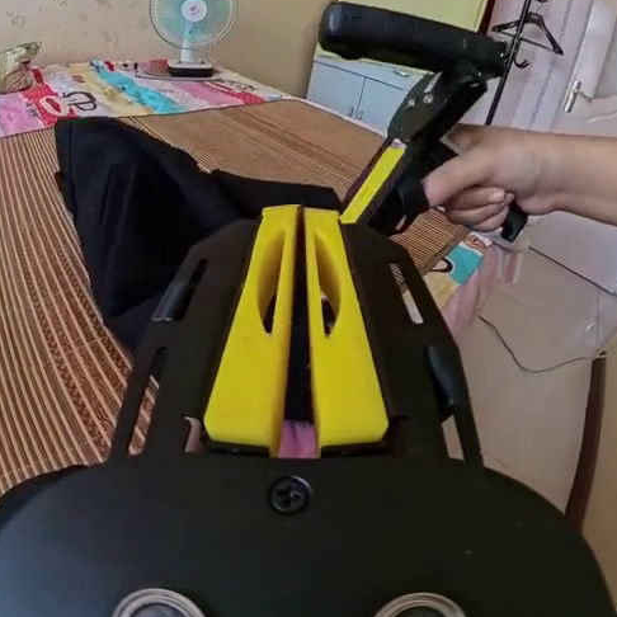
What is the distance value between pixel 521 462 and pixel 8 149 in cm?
209.6

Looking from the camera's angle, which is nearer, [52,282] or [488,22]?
[52,282]

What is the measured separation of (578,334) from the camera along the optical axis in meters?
1.978

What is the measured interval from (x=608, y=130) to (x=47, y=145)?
318.5cm

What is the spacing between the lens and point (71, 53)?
1310 millimetres

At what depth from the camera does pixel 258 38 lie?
2.064 metres

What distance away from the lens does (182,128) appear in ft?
3.145

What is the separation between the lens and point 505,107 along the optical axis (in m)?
2.224

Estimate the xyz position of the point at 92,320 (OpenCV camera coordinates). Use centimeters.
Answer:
(-28.0, 2.8, 42.5)

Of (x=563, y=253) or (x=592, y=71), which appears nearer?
(x=592, y=71)

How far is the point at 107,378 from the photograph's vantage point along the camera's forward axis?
375 mm

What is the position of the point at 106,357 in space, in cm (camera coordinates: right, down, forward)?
(-23.8, 6.8, 39.3)

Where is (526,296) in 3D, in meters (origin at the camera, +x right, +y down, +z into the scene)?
(1.457, -0.015, 2.179)

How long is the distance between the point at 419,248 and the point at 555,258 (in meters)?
2.580

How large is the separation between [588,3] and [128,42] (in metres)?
3.190

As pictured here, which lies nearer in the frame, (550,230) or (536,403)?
(536,403)

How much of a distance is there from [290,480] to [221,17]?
6.666ft

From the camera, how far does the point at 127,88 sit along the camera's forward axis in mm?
1218

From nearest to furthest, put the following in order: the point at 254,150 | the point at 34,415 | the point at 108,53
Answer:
the point at 34,415, the point at 254,150, the point at 108,53

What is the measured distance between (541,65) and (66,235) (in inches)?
119.18

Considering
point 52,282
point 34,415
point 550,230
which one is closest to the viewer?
point 34,415

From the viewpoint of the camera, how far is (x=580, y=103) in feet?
6.096

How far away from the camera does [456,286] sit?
0.641 m
